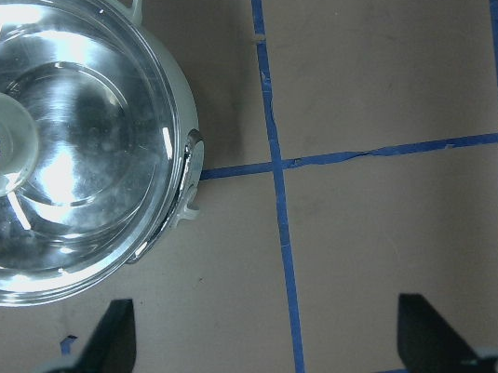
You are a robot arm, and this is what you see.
Input: Give the sideways, vertical and forward/back distances from the fingertips to the pot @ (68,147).
A: left by 0.14 m, then up by 0.04 m, then forward by 0.19 m
B: right by 0.14 m, then up by 0.04 m, then forward by 0.19 m
C: right by 0.14 m, then down by 0.04 m, then forward by 0.19 m
D: left by 0.14 m, then down by 0.04 m, then forward by 0.19 m
Output: A
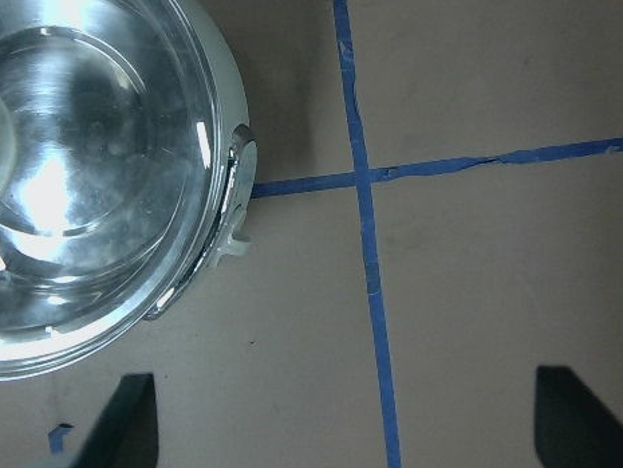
Input: Give the sideways, vertical and forward/back distances from the fingertips to the pot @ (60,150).
A: right by 0.14 m, then down by 0.04 m, then forward by 0.18 m
B: left by 0.14 m, then up by 0.04 m, then forward by 0.18 m
C: left by 0.14 m, then down by 0.04 m, then forward by 0.18 m
D: right by 0.14 m, then up by 0.04 m, then forward by 0.18 m
Output: B
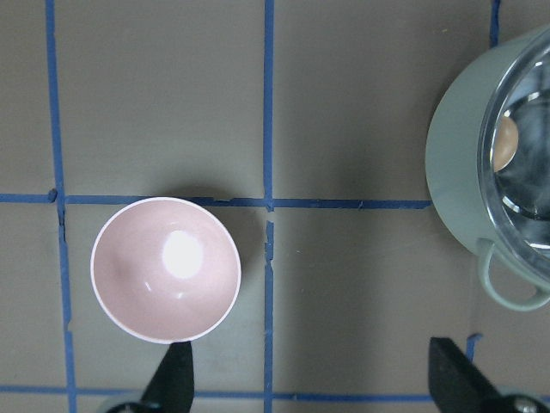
Input: Give the sideways, vertical and forward/back distances from the fingertips to the pot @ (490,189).
A: left by 0.16 m, then up by 0.05 m, then forward by 0.17 m
B: right by 0.16 m, then up by 0.05 m, then forward by 0.17 m
C: right by 0.16 m, then down by 0.05 m, then forward by 0.17 m
D: left by 0.16 m, then down by 0.05 m, then forward by 0.17 m
Output: B
